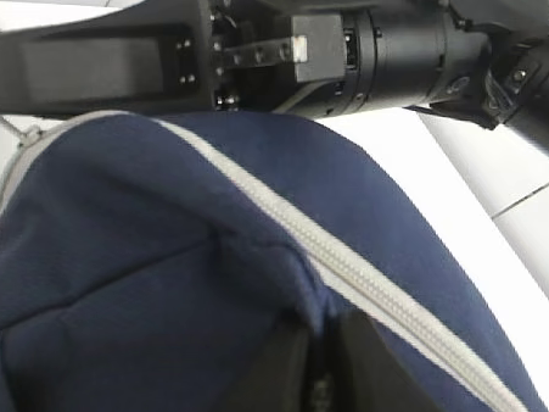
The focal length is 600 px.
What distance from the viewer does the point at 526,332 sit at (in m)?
0.656

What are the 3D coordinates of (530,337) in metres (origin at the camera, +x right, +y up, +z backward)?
(0.285, -0.146, -0.654)

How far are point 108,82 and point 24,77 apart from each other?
2.4 centimetres

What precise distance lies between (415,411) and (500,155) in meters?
0.755

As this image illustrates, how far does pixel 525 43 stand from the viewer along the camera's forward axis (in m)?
0.244

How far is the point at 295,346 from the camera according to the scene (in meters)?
0.099

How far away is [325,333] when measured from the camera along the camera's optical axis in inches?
4.20

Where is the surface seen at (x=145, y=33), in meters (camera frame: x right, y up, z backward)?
(-0.041, 0.055, -0.195)

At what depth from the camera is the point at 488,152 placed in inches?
30.94

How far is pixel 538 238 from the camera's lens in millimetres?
747

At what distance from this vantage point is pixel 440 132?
0.832m

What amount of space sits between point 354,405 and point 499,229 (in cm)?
75.8

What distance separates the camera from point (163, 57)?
19.7cm

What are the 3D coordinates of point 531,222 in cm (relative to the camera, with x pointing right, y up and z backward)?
(32.9, -2.1, -75.1)

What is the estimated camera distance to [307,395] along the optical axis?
9.1 centimetres

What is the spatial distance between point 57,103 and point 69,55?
0.050ft
